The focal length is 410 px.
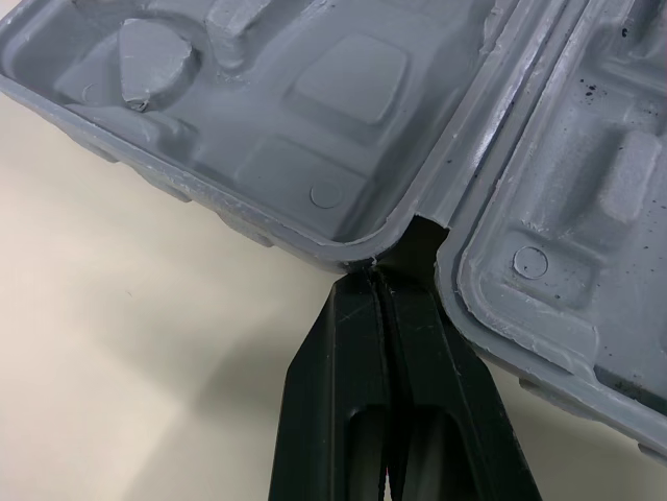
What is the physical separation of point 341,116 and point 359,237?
1.45 inches

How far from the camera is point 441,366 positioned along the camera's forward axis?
6.0 centimetres

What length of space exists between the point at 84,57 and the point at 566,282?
5.80 inches

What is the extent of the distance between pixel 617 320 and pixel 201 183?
99mm

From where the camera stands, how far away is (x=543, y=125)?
9.4cm

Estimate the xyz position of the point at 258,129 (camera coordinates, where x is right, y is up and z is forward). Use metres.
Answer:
(-0.021, 0.032, 0.112)

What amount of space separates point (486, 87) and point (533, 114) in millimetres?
12

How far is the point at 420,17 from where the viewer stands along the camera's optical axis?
0.12m

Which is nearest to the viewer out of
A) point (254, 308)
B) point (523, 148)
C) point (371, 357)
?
point (371, 357)

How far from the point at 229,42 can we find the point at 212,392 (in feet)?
0.32

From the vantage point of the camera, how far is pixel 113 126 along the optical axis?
10.0 cm

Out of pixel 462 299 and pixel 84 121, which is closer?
pixel 462 299

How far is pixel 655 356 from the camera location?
8.8cm

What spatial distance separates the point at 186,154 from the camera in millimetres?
107

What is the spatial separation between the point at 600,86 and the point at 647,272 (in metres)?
0.05

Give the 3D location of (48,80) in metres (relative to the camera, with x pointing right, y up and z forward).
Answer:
(-0.082, 0.047, 0.116)

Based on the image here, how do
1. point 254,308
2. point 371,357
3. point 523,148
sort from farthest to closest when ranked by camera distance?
point 254,308 > point 523,148 > point 371,357

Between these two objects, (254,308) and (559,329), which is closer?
(559,329)

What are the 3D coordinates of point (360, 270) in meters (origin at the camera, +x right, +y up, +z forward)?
(0.005, -0.005, 0.082)

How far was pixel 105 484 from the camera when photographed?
0.10 meters

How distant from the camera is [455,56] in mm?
116

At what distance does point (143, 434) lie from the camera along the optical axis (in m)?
0.10

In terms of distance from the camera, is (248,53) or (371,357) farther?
(248,53)
